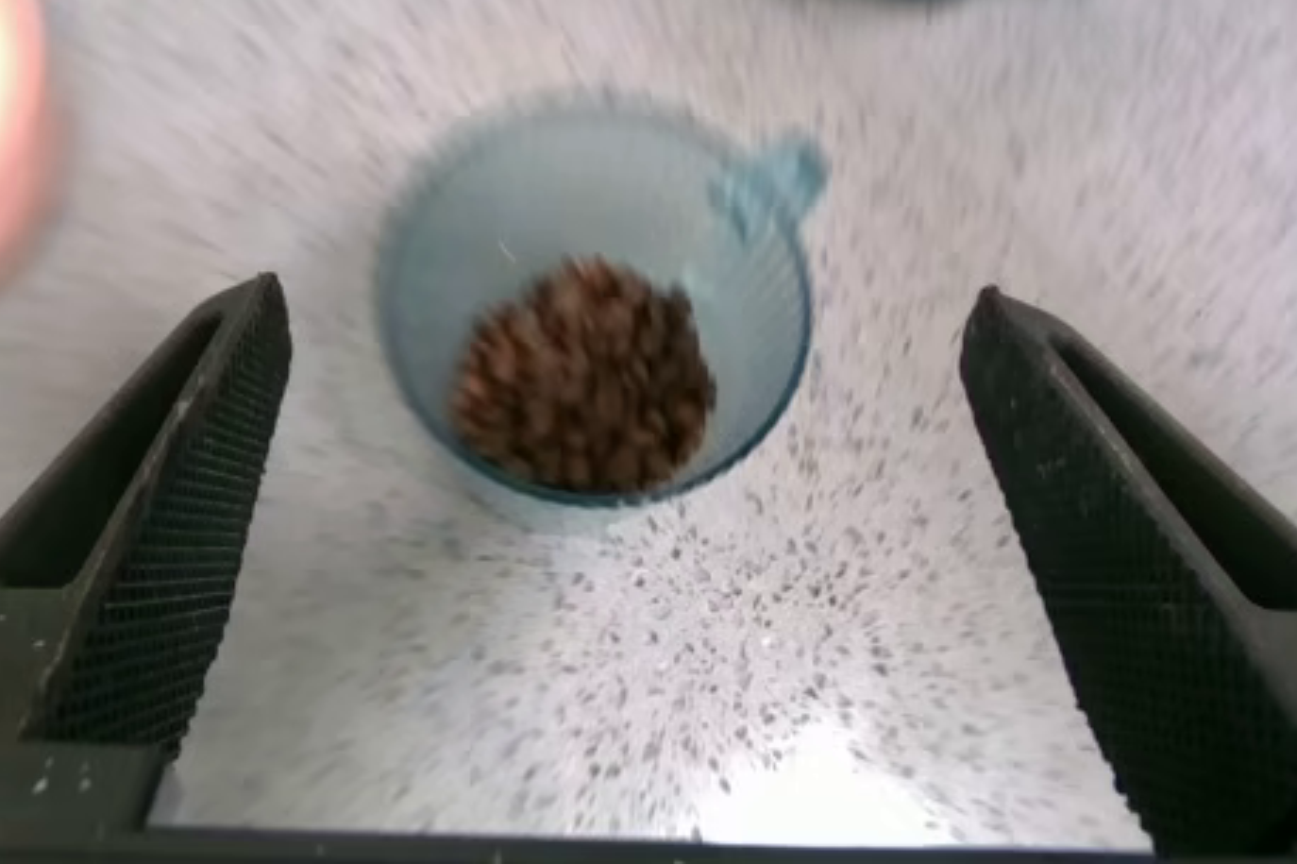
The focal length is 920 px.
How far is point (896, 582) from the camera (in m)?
0.268
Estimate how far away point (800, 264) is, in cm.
18.6
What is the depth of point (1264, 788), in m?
0.070
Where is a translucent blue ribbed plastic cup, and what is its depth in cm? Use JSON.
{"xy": [590, 174], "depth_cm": 21.1}
